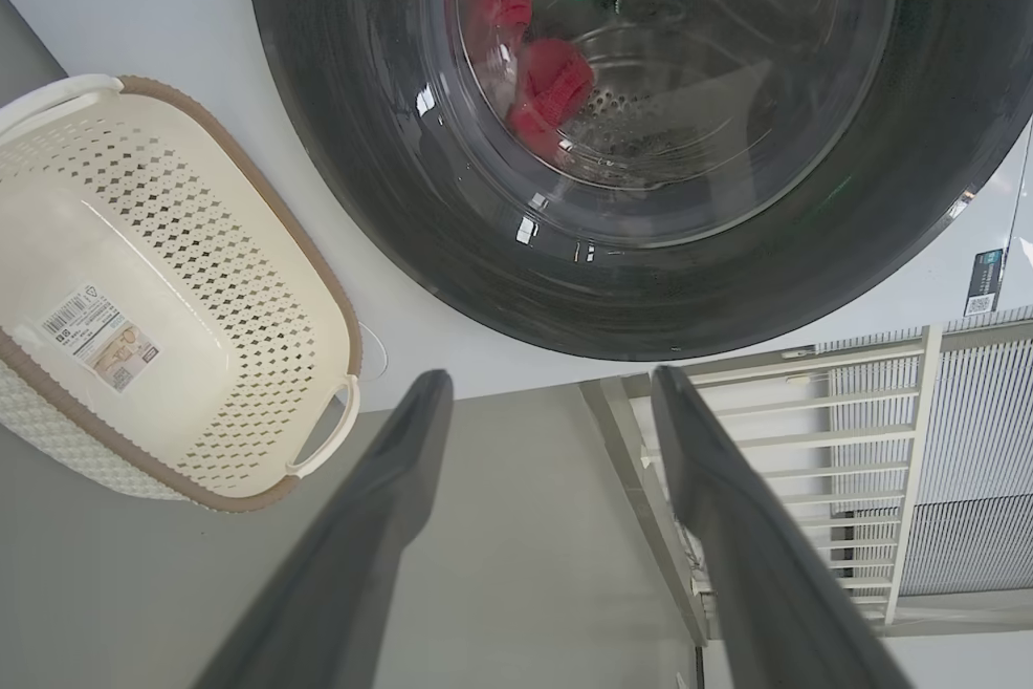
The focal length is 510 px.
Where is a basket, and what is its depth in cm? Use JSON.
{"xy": [110, 288], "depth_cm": 43.4}
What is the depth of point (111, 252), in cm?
44.1
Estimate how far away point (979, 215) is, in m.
0.390
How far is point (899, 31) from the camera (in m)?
0.303
